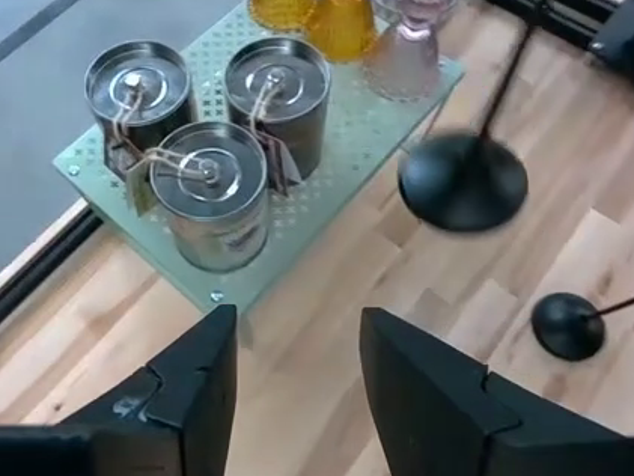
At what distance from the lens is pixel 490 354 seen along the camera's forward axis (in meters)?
0.51

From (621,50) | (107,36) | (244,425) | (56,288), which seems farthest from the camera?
(107,36)

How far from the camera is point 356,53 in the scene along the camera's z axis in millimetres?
466

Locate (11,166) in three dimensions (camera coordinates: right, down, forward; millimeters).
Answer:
(-983, -232, 1462)

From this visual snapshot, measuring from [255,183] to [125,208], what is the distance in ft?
0.47

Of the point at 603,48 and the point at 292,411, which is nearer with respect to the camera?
the point at 292,411

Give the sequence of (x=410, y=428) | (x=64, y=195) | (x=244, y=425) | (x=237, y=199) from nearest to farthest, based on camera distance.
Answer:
(x=410, y=428)
(x=237, y=199)
(x=244, y=425)
(x=64, y=195)

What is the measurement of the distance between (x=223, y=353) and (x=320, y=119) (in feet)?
0.96

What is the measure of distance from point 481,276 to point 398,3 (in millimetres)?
284

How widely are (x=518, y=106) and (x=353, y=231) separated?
10.69 inches

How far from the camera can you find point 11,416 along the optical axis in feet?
1.44

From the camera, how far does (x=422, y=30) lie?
0.42m

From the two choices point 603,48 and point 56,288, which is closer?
point 56,288

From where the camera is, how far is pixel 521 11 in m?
0.69

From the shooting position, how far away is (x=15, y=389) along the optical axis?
1.469 ft

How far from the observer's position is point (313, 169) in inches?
16.28

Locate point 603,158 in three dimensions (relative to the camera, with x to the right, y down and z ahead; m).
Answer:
(0.330, -0.091, 0.612)

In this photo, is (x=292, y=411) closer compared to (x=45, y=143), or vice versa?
(x=292, y=411)

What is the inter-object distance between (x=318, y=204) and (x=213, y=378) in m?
0.34

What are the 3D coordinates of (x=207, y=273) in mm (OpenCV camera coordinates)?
(-86, 28, 374)

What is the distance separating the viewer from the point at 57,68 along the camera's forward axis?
1.64 metres

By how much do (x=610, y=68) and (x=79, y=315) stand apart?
0.71 m

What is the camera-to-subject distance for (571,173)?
23.63 inches
